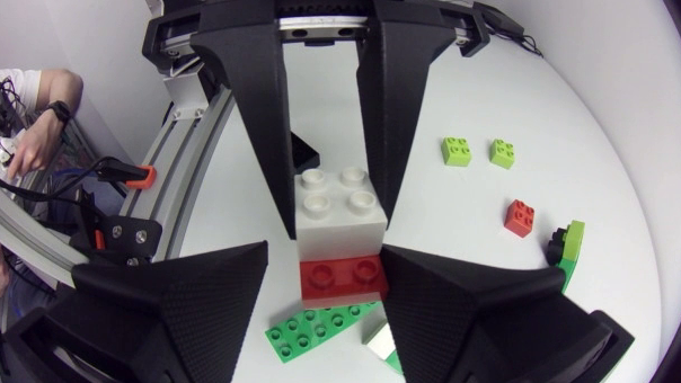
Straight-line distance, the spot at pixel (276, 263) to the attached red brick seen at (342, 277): 15.8 centimeters.
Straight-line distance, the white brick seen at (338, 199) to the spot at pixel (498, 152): 29.4 centimeters.
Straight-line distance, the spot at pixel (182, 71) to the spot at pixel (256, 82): 28.3 centimeters.
